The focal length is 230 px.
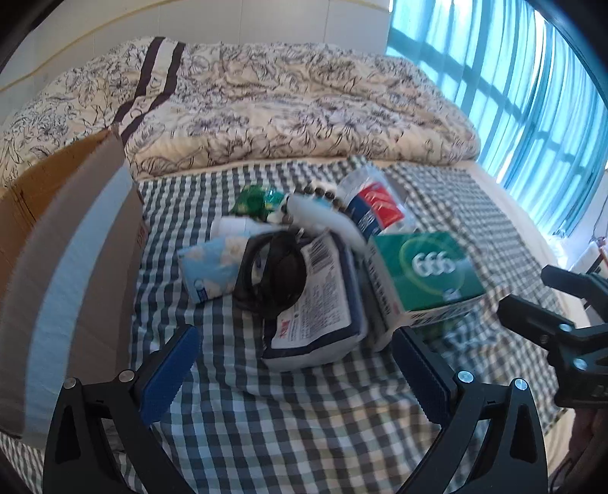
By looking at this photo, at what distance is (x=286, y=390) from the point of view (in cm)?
16.2

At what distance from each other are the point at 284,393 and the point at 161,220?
0.883ft

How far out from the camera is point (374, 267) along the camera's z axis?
0.18 metres

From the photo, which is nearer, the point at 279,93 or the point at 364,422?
the point at 364,422

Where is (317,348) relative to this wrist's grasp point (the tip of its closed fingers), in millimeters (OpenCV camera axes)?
(16, 25, 21)

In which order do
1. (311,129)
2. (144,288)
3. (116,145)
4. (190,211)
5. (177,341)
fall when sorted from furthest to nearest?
1. (311,129)
2. (190,211)
3. (144,288)
4. (116,145)
5. (177,341)

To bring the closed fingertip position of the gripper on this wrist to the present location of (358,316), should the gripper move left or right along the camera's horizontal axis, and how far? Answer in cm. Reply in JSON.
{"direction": "right", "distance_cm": 4.3}

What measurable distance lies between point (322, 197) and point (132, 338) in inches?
9.60

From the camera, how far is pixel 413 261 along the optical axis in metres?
0.16

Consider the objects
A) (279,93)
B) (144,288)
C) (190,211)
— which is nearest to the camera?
(144,288)

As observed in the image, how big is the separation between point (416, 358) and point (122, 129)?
609mm

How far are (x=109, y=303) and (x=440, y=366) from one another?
21.1cm

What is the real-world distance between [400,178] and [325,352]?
1.168ft

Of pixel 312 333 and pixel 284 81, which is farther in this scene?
pixel 284 81

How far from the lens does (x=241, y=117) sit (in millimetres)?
374

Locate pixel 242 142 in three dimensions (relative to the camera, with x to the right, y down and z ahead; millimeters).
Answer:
(-91, -206, 364)

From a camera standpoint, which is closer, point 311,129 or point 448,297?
point 448,297

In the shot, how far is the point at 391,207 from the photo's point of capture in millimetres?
220

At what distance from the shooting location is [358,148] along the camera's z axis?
0.40 metres

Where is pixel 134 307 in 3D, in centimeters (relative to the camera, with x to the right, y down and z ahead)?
(-16.0, 4.7, 19.1)

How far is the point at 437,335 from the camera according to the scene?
18.9 cm

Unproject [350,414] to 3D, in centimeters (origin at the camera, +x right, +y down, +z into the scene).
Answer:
(4.4, 11.9, 15.0)

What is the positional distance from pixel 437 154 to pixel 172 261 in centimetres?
54.7

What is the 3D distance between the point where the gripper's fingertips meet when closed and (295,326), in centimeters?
5.0

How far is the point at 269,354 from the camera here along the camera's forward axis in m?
0.17

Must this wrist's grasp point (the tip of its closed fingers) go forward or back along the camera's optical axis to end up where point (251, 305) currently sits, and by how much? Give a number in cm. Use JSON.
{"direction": "forward", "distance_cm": 6.5}

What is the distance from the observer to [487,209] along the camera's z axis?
0.36 m
